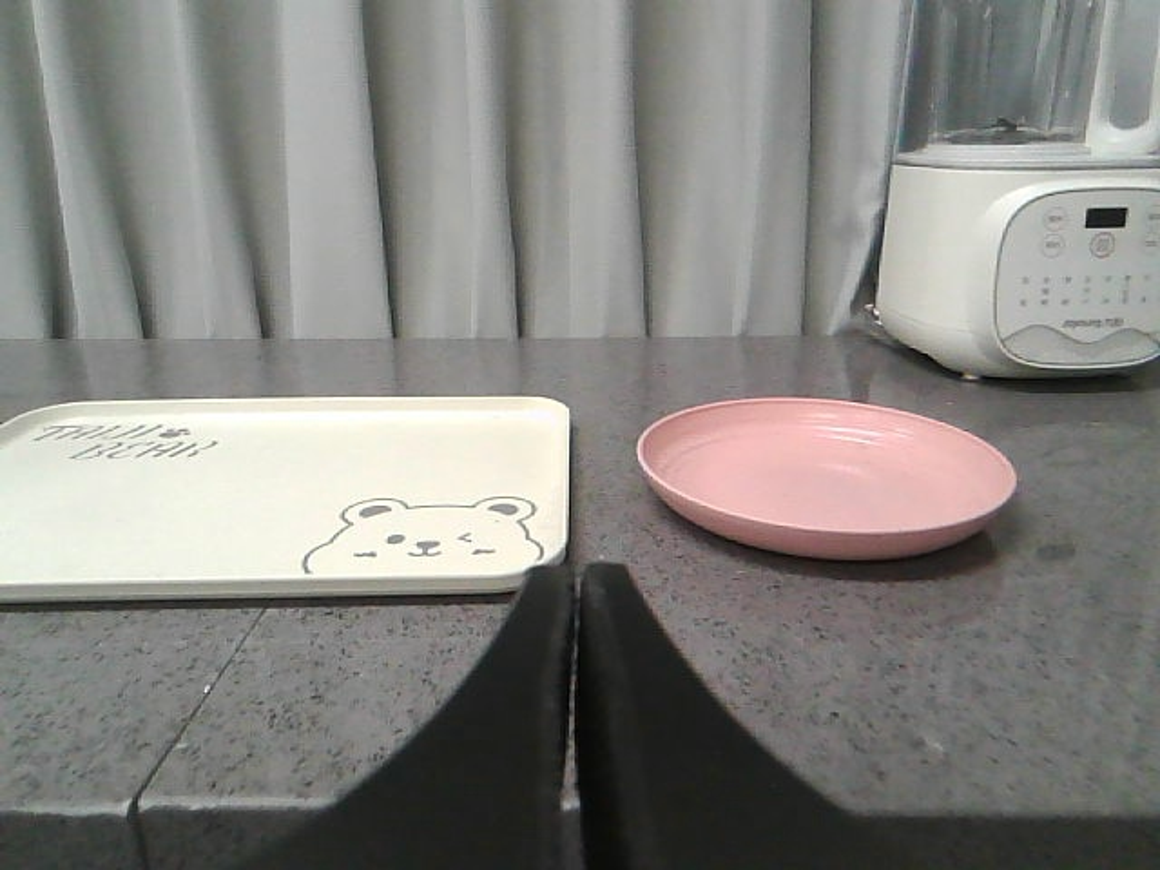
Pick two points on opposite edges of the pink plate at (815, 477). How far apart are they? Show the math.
Real size ≈ 18.5 cm
Edges: (638, 460), (1008, 497)
Size in the image = √((1008 - 638)² + (497 - 460)²) = 372 px
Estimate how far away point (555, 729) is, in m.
0.08
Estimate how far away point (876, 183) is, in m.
0.84
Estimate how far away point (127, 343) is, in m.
0.89
